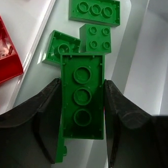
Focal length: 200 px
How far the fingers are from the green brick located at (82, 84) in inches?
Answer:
0.2 inches
